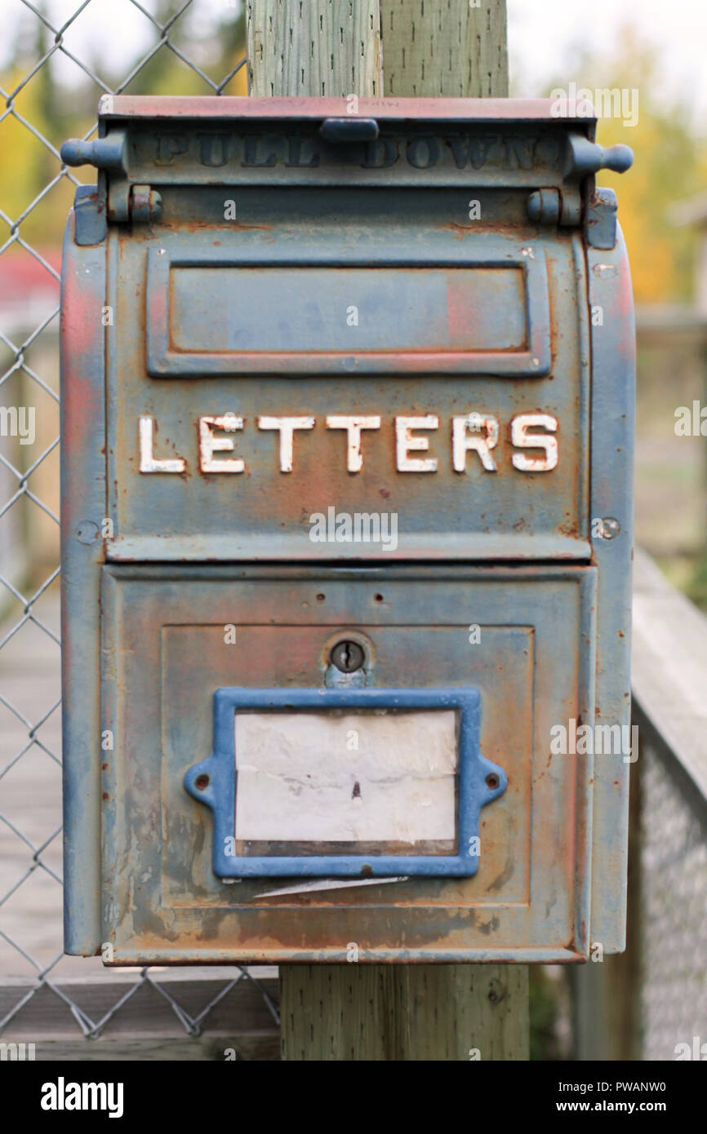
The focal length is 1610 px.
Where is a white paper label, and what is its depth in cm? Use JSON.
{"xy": [346, 776], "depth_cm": 83.4}
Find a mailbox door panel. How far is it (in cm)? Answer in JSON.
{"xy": [296, 654], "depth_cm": 83.4}
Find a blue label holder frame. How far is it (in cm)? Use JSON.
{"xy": [224, 787], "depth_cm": 83.5}
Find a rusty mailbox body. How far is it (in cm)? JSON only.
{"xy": [349, 532], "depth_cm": 82.9}
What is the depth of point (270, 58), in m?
0.932
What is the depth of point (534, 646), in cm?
83.9
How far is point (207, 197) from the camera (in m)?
0.857
